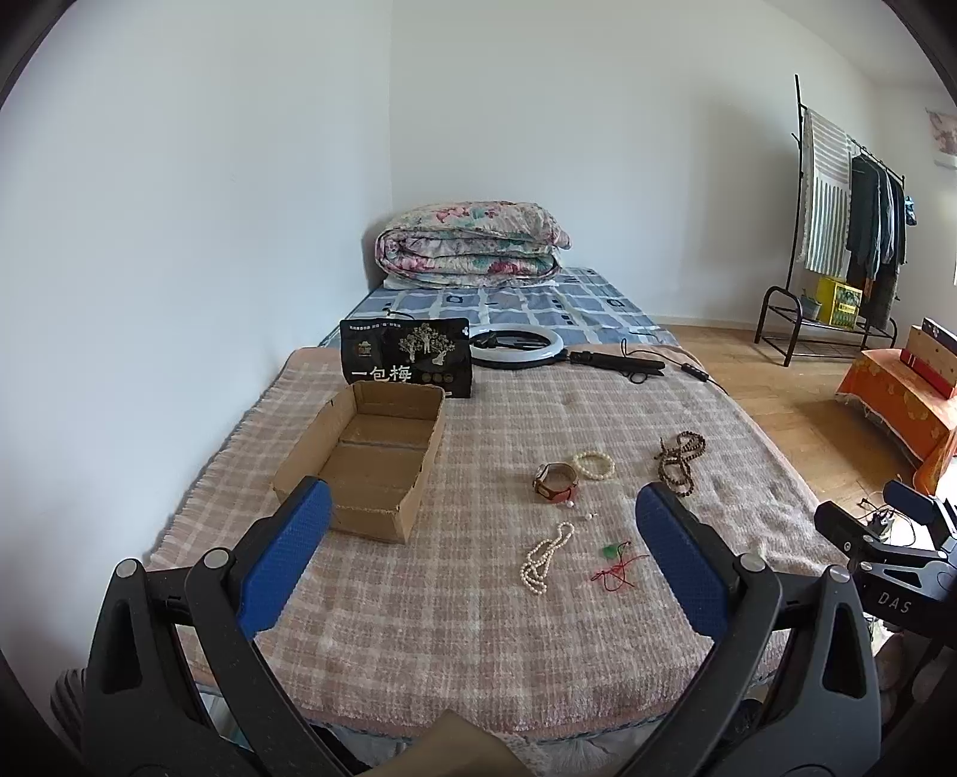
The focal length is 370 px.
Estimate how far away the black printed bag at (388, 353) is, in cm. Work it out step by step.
Physical size ≈ 23.9 cm
Edge pixels: (339, 351), (472, 358)
Apparent size = √((472 − 339)² + (358 − 351)²) = 133 px
Distance = focal length × physical size / apparent size = 370 × 23.9 / 133 = 66.5 cm
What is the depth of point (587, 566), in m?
0.347
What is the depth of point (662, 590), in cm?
30.6
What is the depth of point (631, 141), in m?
1.482
